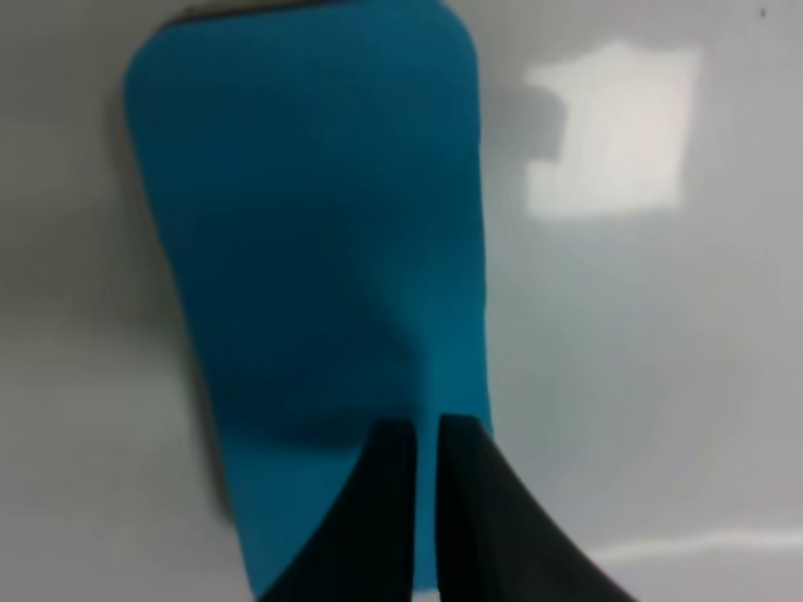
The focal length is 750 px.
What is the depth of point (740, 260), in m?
0.134
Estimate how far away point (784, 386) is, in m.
0.149
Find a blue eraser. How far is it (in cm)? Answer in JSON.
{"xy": [314, 226], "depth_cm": 12.1}
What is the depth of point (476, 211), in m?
0.123
